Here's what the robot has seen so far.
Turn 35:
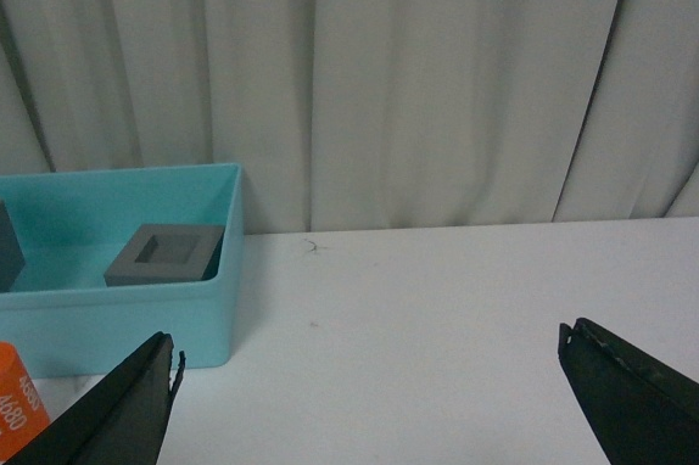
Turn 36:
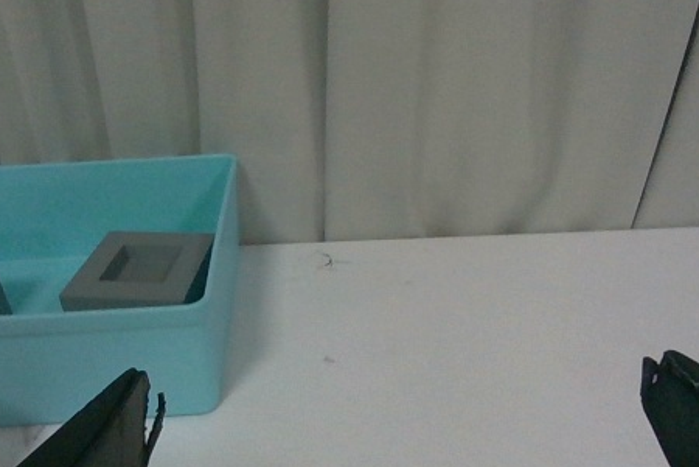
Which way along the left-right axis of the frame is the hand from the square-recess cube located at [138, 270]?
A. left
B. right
B.
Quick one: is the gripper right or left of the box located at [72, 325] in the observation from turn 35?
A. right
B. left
A.
